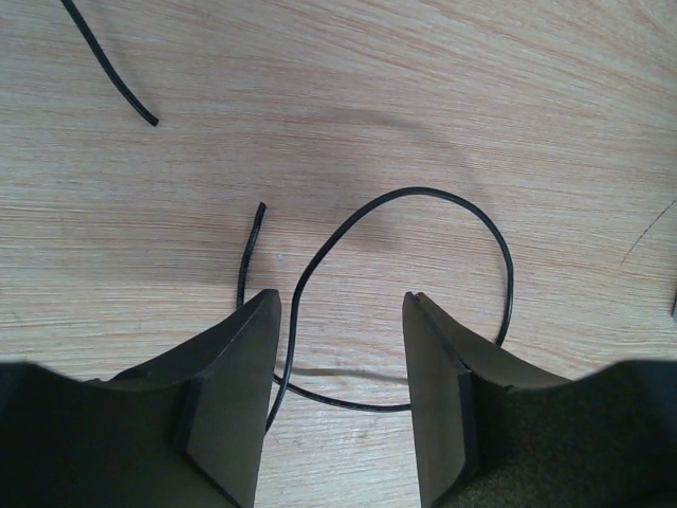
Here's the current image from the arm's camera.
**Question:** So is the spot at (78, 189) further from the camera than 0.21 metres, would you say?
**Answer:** nope

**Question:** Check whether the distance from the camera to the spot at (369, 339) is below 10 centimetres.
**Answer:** nope

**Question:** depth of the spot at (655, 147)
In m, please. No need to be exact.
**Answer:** It's 0.18 metres away.

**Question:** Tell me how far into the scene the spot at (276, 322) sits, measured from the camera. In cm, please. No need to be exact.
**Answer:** 14 centimetres or so.

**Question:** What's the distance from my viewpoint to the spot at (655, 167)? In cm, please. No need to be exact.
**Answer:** I'd estimate 18 centimetres.

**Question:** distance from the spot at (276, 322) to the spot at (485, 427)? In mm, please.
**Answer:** Estimated: 88 millimetres.

